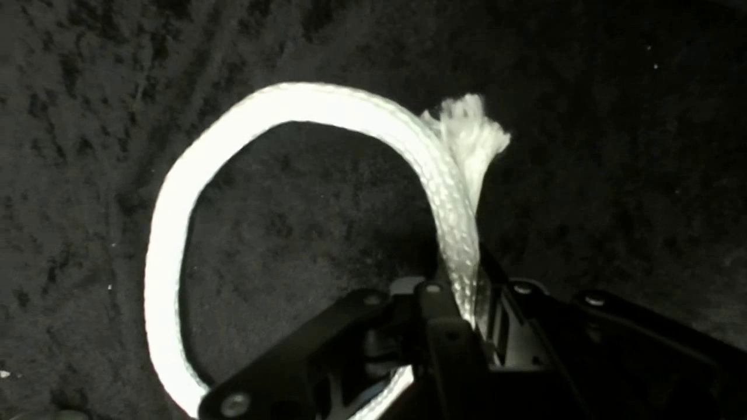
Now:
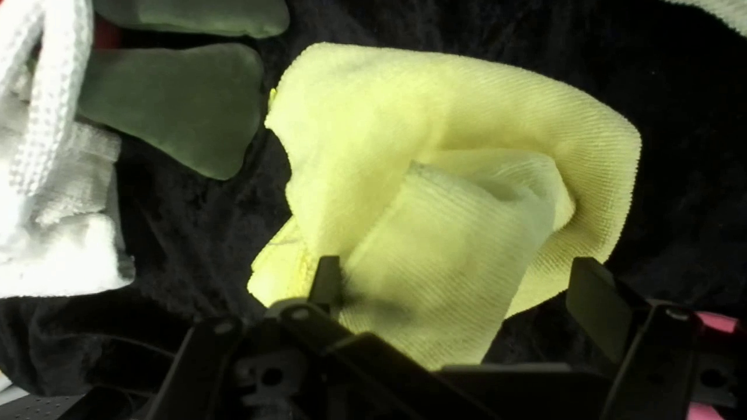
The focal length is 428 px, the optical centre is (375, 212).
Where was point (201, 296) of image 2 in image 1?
out of view
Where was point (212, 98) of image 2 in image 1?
out of view
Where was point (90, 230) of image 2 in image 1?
out of view
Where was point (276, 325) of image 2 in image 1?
on the gripper
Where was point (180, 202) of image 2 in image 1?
out of view
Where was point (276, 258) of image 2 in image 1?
out of view
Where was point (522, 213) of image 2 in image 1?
out of view
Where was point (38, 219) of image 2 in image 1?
out of view
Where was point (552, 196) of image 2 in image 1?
out of view
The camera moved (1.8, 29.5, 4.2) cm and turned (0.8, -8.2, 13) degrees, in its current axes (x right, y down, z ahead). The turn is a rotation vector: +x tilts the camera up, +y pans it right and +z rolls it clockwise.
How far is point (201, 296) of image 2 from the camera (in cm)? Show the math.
Same point in image 1: out of view, so can't triangulate
Depth ~ 26.6 cm
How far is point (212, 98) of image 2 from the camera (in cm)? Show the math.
Same point in image 1: out of view, so can't triangulate
Depth ~ 19.8 cm
